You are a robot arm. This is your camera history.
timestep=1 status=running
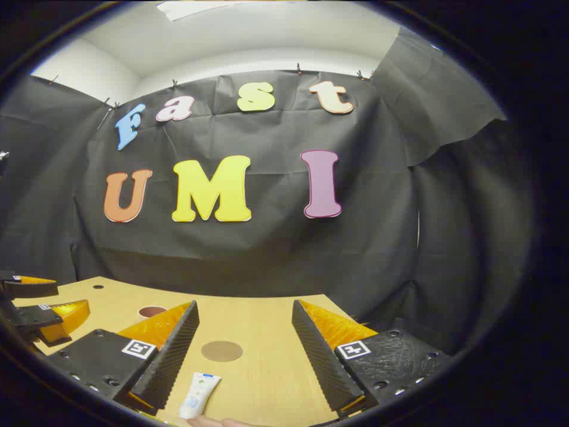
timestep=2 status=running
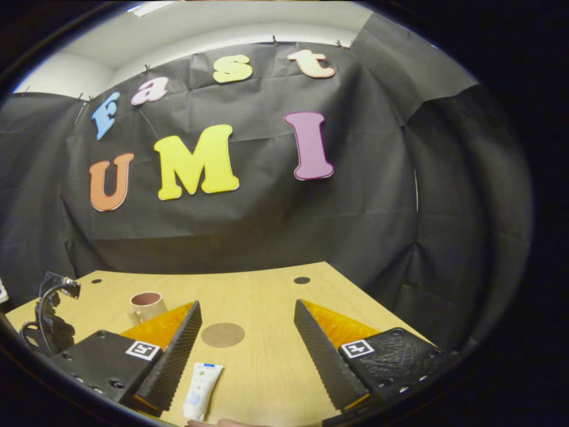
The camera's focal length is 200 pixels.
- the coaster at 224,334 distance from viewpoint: 31 cm
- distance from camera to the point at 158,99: 65 cm
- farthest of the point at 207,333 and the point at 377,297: the point at 377,297
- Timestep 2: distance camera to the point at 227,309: 42 cm
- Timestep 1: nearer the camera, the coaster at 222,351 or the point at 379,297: the coaster at 222,351
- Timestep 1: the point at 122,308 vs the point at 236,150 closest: the point at 122,308
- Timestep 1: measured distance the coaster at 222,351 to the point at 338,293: 54 cm
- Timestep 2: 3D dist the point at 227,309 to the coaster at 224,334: 11 cm
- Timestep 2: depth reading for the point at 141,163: 67 cm
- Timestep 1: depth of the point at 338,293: 71 cm
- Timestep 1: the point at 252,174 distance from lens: 78 cm
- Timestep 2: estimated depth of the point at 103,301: 34 cm
